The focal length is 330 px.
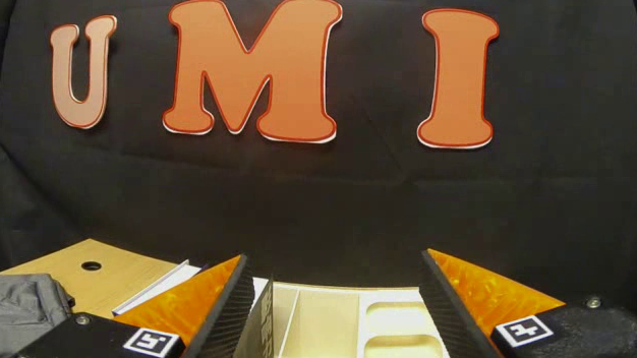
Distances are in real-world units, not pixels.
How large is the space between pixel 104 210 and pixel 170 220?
0.752ft

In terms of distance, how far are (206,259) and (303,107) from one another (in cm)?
49.5

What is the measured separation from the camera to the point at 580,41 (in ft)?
1.606

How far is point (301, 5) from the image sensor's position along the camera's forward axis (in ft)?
1.726

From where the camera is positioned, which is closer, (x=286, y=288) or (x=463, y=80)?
(x=286, y=288)

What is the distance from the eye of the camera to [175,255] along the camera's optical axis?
30.58 inches

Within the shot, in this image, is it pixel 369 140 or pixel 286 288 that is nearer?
pixel 286 288

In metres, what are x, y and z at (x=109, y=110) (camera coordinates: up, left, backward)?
(0.160, 0.501, -0.645)

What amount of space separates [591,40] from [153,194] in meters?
1.121

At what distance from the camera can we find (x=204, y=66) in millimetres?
583

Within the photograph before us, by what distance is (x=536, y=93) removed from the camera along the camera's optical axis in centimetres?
53.6

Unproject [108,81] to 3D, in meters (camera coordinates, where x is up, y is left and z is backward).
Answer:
(0.234, 0.501, -0.621)

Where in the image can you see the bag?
(10, 303)

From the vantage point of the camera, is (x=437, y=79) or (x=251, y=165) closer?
(x=437, y=79)

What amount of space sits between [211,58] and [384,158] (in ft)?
1.332

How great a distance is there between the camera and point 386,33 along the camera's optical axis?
0.530m

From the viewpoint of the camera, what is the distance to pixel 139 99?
24.64 inches

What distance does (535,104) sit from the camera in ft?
1.782
